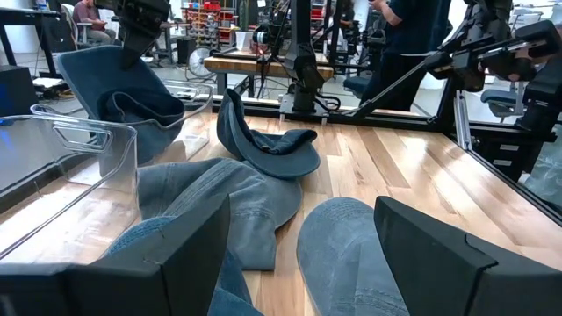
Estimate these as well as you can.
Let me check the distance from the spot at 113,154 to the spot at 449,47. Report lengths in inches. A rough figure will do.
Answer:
They're about 29in apart.
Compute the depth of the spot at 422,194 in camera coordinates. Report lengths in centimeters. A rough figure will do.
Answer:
It's about 46cm away.
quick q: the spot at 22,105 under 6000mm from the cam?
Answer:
Yes
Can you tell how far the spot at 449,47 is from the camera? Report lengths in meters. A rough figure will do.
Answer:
Approximately 0.67m.
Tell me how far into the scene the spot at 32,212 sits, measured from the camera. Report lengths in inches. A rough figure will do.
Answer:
I'd estimate 14in.
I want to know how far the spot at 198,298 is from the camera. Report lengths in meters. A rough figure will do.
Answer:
Maybe 0.08m.
